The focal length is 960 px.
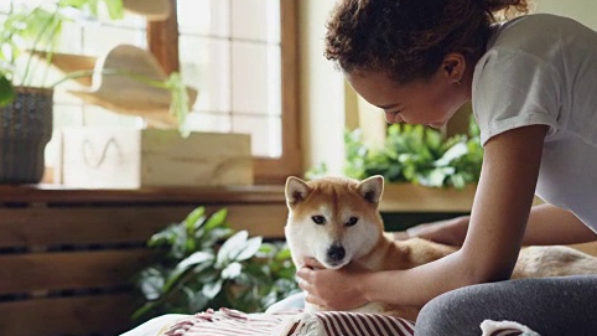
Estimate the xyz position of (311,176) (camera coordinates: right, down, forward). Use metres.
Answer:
(0.05, 0.03, 3.60)

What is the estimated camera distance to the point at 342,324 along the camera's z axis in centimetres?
158

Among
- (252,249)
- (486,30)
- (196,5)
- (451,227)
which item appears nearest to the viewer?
(486,30)

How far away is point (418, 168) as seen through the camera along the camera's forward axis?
335 cm

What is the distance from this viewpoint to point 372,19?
4.92 feet

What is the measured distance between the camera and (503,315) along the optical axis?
52.1 inches

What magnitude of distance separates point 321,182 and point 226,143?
3.92 feet

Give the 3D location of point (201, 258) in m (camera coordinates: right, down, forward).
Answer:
(-0.30, 0.27, 2.91)

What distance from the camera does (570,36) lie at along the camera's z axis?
1414 millimetres

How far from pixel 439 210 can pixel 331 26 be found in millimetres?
1843

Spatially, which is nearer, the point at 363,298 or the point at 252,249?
the point at 363,298

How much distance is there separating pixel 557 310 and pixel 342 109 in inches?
97.7

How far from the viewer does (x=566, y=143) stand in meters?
1.41

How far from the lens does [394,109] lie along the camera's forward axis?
1595 millimetres

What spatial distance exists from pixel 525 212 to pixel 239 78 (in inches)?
98.7

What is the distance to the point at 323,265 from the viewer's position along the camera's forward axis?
2023 mm

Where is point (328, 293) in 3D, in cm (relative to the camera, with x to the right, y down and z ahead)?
(6, 23, 175)

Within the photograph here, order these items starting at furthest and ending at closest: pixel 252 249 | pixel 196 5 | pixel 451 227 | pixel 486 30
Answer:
pixel 196 5 → pixel 252 249 → pixel 451 227 → pixel 486 30

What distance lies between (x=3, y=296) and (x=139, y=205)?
529 mm

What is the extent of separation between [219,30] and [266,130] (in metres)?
0.46

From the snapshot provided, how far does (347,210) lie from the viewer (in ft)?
6.90

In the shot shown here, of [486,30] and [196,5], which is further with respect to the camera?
[196,5]

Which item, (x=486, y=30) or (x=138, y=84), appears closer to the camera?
(x=486, y=30)
